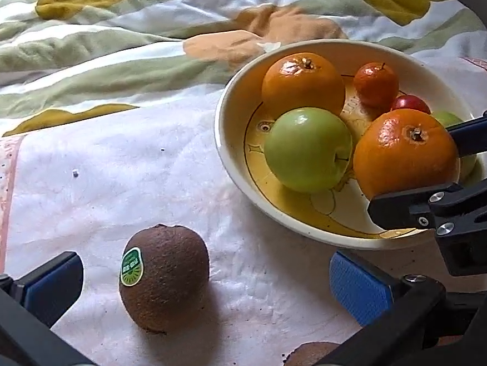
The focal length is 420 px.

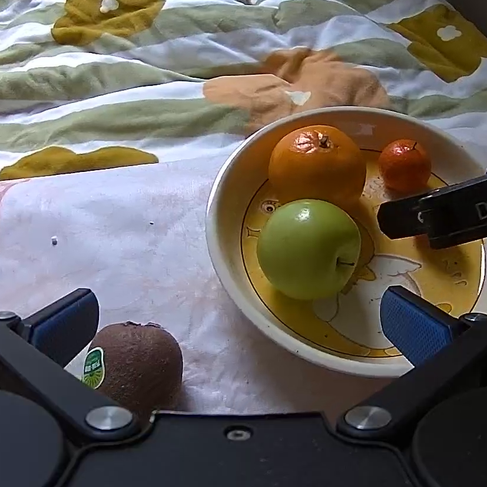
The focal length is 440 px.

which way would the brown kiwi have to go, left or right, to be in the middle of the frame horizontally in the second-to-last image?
right
